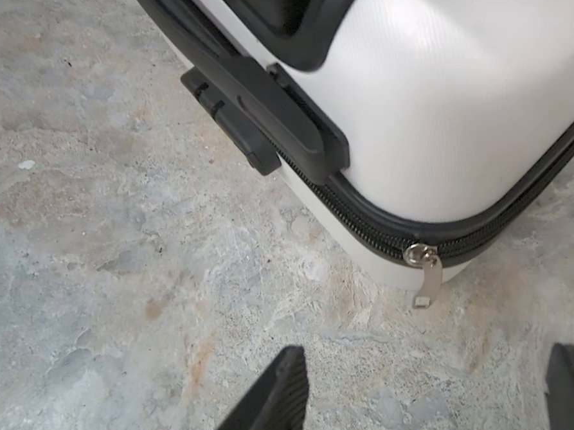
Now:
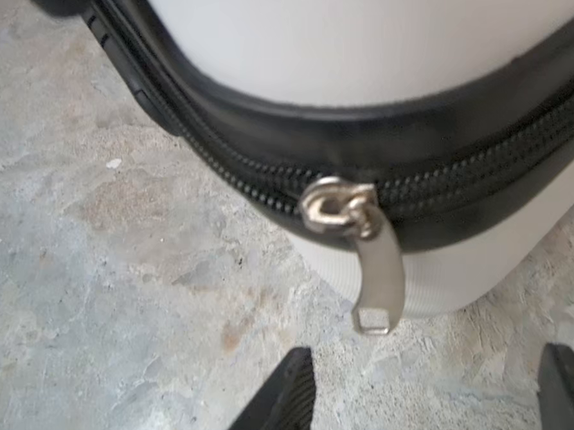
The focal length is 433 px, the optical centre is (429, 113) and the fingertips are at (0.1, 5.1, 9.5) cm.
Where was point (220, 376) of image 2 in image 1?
[146, 339]
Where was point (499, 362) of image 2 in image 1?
[366, 315]
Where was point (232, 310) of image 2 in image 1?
[154, 288]
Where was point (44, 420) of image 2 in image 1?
out of view
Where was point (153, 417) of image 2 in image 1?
[87, 375]
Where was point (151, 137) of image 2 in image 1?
[65, 141]
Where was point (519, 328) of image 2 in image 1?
[381, 291]
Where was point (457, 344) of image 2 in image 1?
[337, 304]
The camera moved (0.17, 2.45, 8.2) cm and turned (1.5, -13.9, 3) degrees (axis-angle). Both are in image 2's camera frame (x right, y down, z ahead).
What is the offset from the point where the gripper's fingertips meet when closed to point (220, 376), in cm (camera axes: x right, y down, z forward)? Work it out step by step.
Same point in image 1: (146, 339)
Lens distortion: small
Corrected for the turn = (146, 339) rotated by (-1.5, 13.9, -3) degrees = (286, 338)
Parallax in x = 286 - 220 = 66 px
Pixels from centre = 286 - 429 = -143 px
Depth = (focal length · move right - pixels from centre · move ahead) / parallax = (433 · 0.17 - (-143) · 8.2) / 66 = (73.61 - (-1172.6)) / 66 = 1246.21 / 66 = 18.9 cm
Right of the camera ≈ -9.1 cm
Down from the camera ≈ 10.7 cm
From the fingertips = (right, down, depth) - fingertips = (-9.1, 10.7, 18.9) - (0.1, 5.1, 9.5) = (-9.2, 5.6, 9.4) cm
Would closing now pinch that exact spot? no
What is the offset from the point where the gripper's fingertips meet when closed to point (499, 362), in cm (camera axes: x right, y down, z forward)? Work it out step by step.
Same point in image 1: (366, 315)
Lens distortion: small, but non-square pixels can throw off triangulation
Estimated depth ≈ 18.7 cm
Right of the camera ≈ 3.0 cm
Down from the camera ≈ 10.0 cm
From the fingertips = (right, down, depth) - fingertips = (3.0, 10.0, 18.7) - (0.1, 5.1, 9.5) = (2.9, 4.9, 9.2) cm
Would closing now pinch that exact spot? no
